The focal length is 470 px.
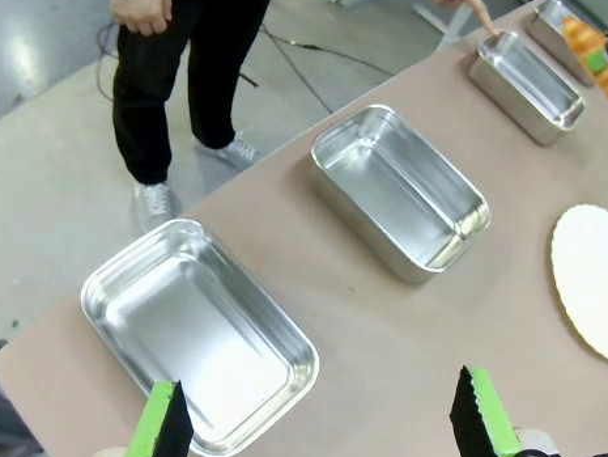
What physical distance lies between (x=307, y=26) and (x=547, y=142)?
1.598 meters

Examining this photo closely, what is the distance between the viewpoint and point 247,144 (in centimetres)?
155.6

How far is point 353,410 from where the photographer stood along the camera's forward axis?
416mm

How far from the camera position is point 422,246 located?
1.681ft

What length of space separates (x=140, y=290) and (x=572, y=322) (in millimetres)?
497

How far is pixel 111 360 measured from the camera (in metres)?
0.386

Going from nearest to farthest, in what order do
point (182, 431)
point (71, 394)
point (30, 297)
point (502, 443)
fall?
point (502, 443), point (182, 431), point (71, 394), point (30, 297)

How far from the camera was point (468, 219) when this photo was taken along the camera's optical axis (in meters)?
0.510

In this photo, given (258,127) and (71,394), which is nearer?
(71,394)

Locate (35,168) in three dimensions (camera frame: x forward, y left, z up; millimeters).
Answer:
(1432, 909, 218)

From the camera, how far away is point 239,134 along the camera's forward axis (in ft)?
5.415

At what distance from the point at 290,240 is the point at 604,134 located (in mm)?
619

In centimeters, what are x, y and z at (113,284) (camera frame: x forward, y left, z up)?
(38.6, 16.5, -4.7)

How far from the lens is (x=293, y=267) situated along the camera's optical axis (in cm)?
46.7

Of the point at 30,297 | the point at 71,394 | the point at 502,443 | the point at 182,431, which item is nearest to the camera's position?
the point at 502,443

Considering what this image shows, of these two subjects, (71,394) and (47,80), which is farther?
(47,80)

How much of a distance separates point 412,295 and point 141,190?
3.715 ft

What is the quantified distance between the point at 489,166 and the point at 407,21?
6.102ft

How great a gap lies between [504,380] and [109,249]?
4.034 feet

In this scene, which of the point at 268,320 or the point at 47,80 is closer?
the point at 268,320

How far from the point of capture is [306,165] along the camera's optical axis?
52.3cm

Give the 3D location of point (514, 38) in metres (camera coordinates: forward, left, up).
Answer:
(0.677, -0.341, 0.310)

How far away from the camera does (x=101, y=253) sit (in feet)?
4.473
